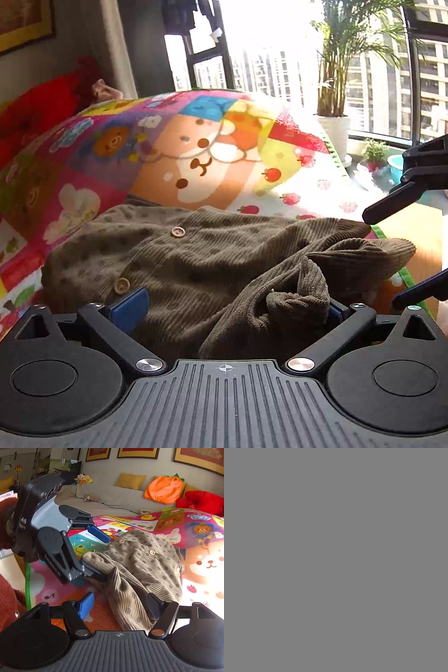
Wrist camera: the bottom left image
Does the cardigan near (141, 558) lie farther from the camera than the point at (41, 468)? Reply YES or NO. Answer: NO.
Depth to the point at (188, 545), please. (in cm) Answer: 46.4
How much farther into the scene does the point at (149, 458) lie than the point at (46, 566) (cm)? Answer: 95.7
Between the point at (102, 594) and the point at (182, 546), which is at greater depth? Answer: point at (182, 546)
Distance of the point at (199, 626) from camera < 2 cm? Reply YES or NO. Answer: NO.
